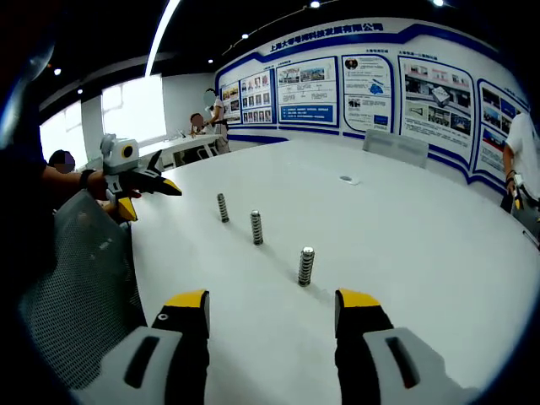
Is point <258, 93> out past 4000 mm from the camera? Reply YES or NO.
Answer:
NO
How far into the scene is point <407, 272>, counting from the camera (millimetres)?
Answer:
199 mm
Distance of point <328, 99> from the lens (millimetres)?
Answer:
2006 mm
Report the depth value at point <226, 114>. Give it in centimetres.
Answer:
392.5 cm
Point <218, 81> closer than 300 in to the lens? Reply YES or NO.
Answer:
YES
